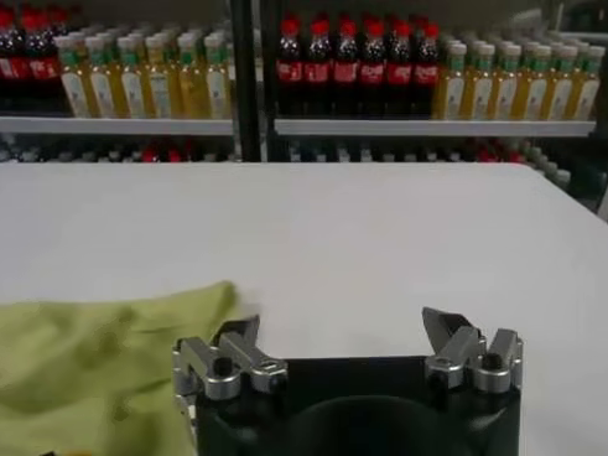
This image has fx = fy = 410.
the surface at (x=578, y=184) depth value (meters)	1.187
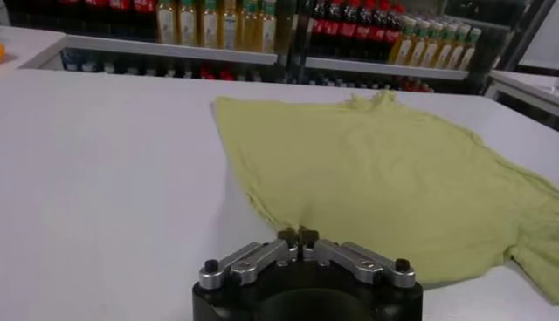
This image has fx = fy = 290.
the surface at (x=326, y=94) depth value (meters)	0.662
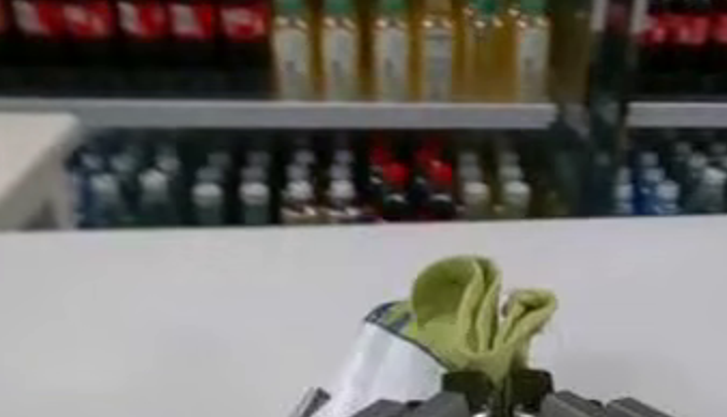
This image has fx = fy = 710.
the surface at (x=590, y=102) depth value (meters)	0.999
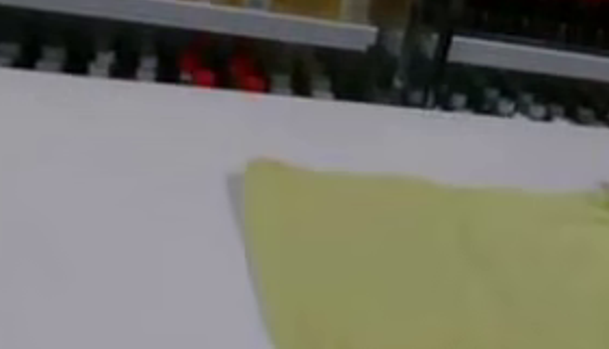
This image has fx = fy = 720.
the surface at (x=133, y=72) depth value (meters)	1.176
